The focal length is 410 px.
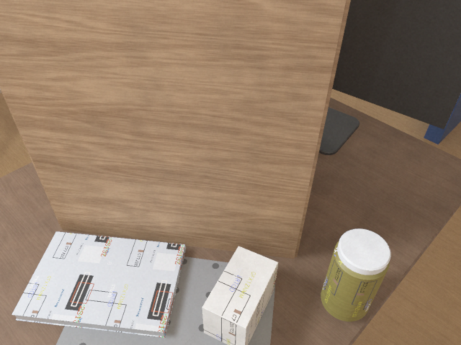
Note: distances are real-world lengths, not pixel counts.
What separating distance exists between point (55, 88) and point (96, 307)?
0.337 meters

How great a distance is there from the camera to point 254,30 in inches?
17.93

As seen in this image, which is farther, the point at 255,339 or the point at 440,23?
the point at 440,23

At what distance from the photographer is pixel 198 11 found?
0.449 m

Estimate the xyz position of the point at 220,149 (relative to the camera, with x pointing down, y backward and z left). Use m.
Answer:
(-0.032, -0.583, 0.015)

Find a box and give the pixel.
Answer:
(240, 297)

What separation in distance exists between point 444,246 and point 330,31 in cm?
176.7

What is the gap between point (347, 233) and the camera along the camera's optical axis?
592mm

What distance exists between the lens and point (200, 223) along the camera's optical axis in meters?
0.703

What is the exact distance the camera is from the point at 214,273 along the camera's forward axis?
0.710 m

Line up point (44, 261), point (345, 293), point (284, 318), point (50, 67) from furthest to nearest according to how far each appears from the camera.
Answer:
point (44, 261)
point (284, 318)
point (345, 293)
point (50, 67)

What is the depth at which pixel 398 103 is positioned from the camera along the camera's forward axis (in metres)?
0.845

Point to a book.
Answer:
(104, 284)

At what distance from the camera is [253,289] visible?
1.964 ft

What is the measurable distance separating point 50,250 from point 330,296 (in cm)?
47.9

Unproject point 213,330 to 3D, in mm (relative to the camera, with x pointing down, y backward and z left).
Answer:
(234, -609, 25)

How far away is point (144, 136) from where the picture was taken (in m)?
0.585

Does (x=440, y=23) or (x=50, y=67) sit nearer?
(x=50, y=67)

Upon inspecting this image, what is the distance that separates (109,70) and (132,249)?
336 mm
